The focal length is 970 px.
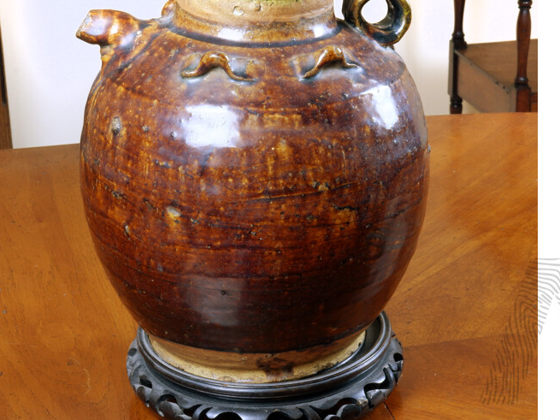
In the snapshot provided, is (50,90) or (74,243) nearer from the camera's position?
(74,243)

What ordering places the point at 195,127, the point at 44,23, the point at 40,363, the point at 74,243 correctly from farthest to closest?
1. the point at 44,23
2. the point at 74,243
3. the point at 40,363
4. the point at 195,127

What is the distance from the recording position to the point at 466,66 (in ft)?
7.51

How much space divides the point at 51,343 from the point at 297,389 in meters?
0.31

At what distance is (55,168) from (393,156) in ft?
2.50

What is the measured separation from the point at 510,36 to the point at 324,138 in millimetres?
1933

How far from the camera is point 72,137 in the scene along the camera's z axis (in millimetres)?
2252

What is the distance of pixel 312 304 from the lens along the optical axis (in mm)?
864

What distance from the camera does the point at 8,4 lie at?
208 centimetres

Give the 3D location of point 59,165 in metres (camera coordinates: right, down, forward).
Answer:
(-0.34, -0.07, 1.48)

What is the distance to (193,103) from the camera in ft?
2.68

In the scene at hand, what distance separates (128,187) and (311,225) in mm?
163

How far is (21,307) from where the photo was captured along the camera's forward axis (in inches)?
45.3

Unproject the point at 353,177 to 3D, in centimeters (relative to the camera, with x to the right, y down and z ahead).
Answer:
(6, -3, 82)

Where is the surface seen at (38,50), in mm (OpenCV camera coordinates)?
(-539, -357, 2153)

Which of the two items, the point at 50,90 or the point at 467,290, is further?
the point at 50,90

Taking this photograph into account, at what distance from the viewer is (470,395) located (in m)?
1.01

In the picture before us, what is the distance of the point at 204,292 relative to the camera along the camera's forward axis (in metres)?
0.85

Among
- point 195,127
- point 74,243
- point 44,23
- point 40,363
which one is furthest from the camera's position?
point 44,23

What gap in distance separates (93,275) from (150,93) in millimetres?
437

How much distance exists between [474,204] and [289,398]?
0.56 meters

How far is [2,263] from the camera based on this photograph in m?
1.23
